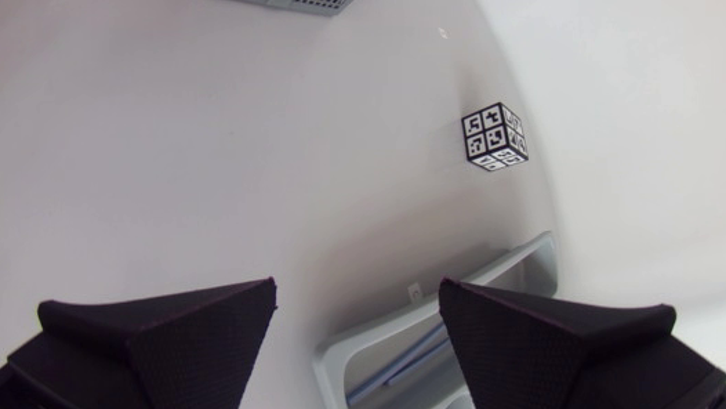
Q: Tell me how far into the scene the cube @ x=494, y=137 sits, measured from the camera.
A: 33.7 cm.
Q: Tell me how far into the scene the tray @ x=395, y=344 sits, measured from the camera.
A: 23.7 cm.
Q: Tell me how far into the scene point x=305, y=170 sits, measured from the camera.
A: 22.1 cm.
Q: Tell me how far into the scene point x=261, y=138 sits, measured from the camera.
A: 20.4 cm.
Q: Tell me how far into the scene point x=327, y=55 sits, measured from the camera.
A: 25.7 cm.
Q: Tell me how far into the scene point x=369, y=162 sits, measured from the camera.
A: 26.2 cm.
